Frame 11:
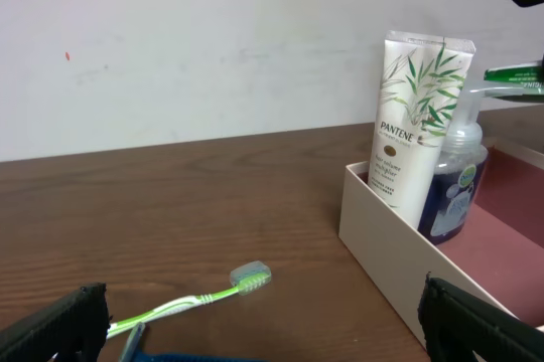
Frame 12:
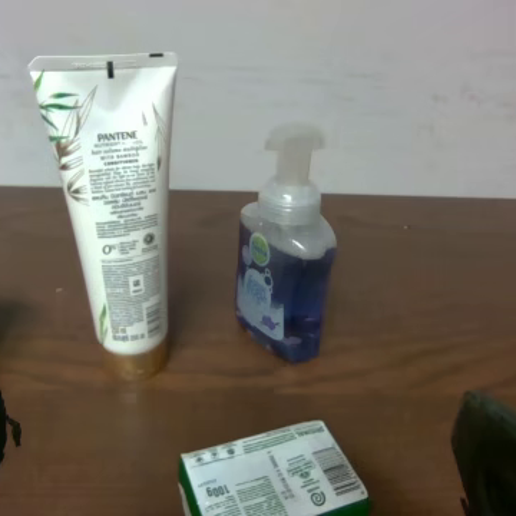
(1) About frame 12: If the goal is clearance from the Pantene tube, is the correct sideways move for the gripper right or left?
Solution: right
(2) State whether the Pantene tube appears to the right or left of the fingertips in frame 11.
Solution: right
